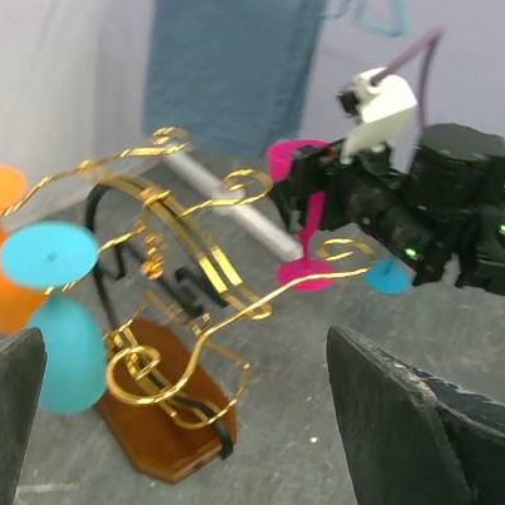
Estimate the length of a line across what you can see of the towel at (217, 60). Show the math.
Real span: about 20.8 cm
Edge pixels: (151, 55), (309, 68)
Apparent span = sqrt((309 - 151)^2 + (68 - 55)^2) = 159 px
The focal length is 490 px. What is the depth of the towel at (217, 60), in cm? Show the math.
Depth = focal length * real span / apparent span = 490 * 20.8 / 159 = 64.1 cm
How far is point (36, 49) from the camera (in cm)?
65.7
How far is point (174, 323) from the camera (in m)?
0.684
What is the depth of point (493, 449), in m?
0.066
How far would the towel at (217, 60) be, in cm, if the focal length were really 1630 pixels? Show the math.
Depth = focal length * real span / apparent span = 1630 * 20.8 / 159 = 213.2 cm
